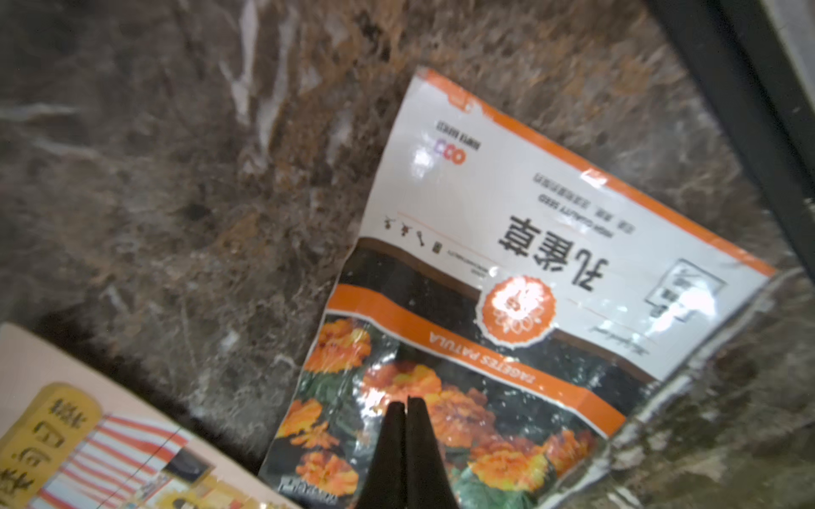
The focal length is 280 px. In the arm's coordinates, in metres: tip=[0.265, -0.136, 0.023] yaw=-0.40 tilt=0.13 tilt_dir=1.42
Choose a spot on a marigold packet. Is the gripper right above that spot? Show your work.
Marigold packet: pixel (530, 292)
Spot straight below the gripper: (408, 390)
Error right in the picture ≈ 0.037 m
Error up in the picture ≈ 0.040 m
Picture right, in the arm's axes = (cos(yaw), sin(yaw)) = (cos(-0.40), sin(-0.40)) = (0.921, -0.389)
Picture up, in the arm's axes = (-sin(yaw), cos(yaw)) = (0.389, 0.921)
Move = error right × picture right + error up × picture up = 0.037 × (0.921, -0.389) + 0.040 × (0.389, 0.921) = (0.050, 0.022) m
Goal = tip + move = (0.265, -0.136) + (0.050, 0.022) = (0.315, -0.114) m
Length of the move = √(0.050² + 0.022²) = 0.055 m
Lined up (within 0.02 m)? 0.055 ≥ 0.02, so no
